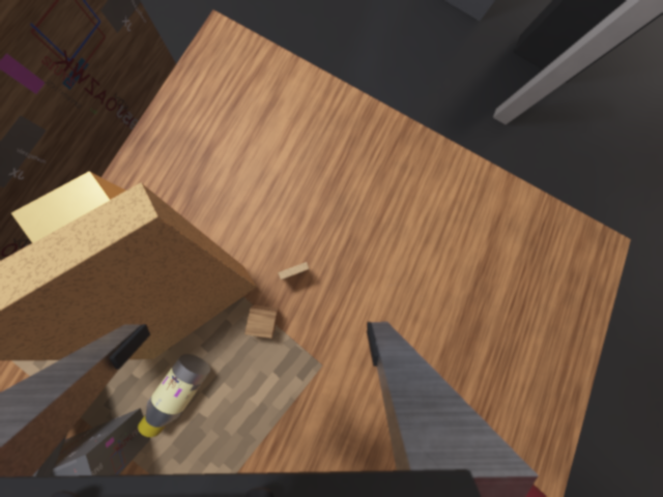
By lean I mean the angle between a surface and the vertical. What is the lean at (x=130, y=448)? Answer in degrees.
0°
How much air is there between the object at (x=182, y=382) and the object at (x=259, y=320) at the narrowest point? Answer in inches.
3 in
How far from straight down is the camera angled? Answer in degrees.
10°
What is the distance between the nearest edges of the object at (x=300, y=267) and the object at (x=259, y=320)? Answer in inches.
2 in
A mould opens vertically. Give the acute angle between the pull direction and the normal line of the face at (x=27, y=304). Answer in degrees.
68°
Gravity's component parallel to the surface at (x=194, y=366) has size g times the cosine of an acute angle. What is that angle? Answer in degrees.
0°
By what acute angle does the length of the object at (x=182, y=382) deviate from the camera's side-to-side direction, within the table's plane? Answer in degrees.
57°
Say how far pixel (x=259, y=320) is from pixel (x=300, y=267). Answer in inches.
4 in
